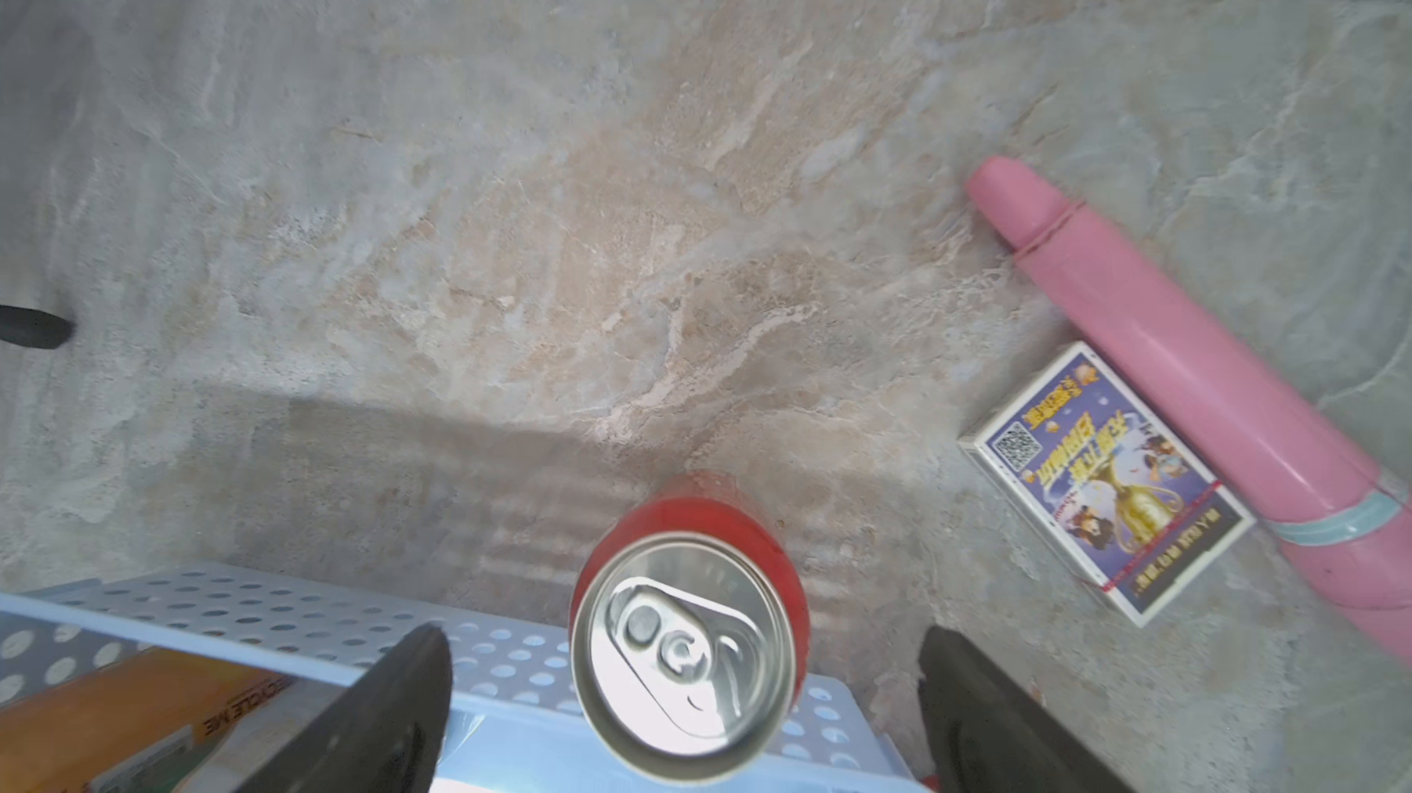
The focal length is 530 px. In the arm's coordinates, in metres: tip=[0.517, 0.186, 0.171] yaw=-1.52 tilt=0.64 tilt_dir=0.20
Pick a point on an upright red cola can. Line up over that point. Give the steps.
Upright red cola can: at (683, 658)
Spot straight below the gripper: (701, 597)
Gap right in the image ≈ -0.005 m
Gap up in the image ≈ -0.014 m
Image right, in the arm's axes = (cos(yaw), sin(yaw)) = (cos(-1.52), sin(-1.52)) = (0.051, -0.999)
Image up, in the arm's axes = (-sin(yaw), cos(yaw)) = (0.999, 0.051)
Move = gap right × image right + gap up × image up = -0.005 × (0.051, -0.999) + (-0.014) × (0.999, 0.051) = (-0.014, 0.004) m
Goal = tip + move = (0.517, 0.186) + (-0.014, 0.004) = (0.503, 0.190) m
Length of the move = √((-0.014)² + 0.004²) = 0.015 m
Lined up before the move (within 0.02 m)? 0.015 < 0.02, so yes
